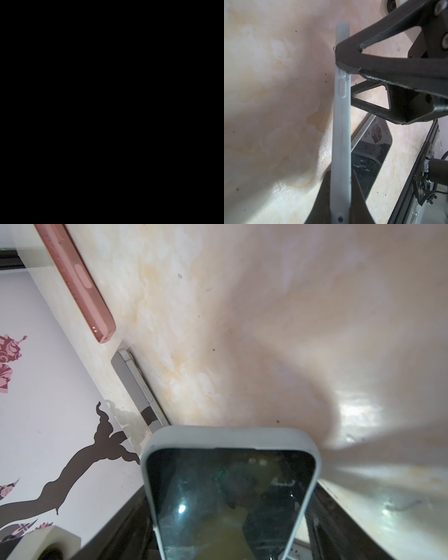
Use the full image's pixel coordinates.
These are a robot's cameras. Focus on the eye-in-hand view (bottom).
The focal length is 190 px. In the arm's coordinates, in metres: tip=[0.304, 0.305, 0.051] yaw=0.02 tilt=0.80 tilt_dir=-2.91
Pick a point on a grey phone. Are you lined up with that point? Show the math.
Grey phone: at (135, 383)
Spot straight below the gripper: (227, 491)
Error right in the picture ≈ -0.167 m
Error up in the picture ≈ -0.030 m (as if seen from straight overhead; perspective puts the point's pixel above the landing spot)
Picture right, in the arm's axes = (cos(yaw), sin(yaw)) = (cos(0.02), sin(0.02)) = (1.000, 0.020)
Picture up, in the arm's axes = (-sin(yaw), cos(yaw)) = (-0.020, 1.000)
Move = error right · picture right + error up · picture up = -0.167 · (1.000, 0.020) + (-0.030) · (-0.020, 1.000) = (-0.166, -0.033) m
New position = tip + move = (0.304, 0.305) + (-0.166, -0.033) = (0.138, 0.272) m
Distance to move = √((-0.166)² + (-0.033)²) = 0.169 m
Lined up (within 0.02 m)? 0.169 ≥ 0.02, so no
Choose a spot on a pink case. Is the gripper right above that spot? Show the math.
Pink case: at (79, 282)
Spot straight below the gripper: (227, 491)
Error right in the picture ≈ -0.246 m
Error up in the picture ≈ 0.061 m
Picture right, in the arm's axes = (cos(yaw), sin(yaw)) = (cos(0.02), sin(0.02)) = (1.000, 0.020)
Picture up, in the arm's axes = (-sin(yaw), cos(yaw)) = (-0.020, 1.000)
Move = error right · picture right + error up · picture up = -0.246 · (1.000, 0.020) + 0.061 · (-0.020, 1.000) = (-0.247, 0.056) m
New position = tip + move = (0.304, 0.305) + (-0.247, 0.056) = (0.057, 0.361) m
Distance to move = √((-0.247)² + 0.056²) = 0.253 m
Lined up (within 0.02 m)? 0.253 ≥ 0.02, so no
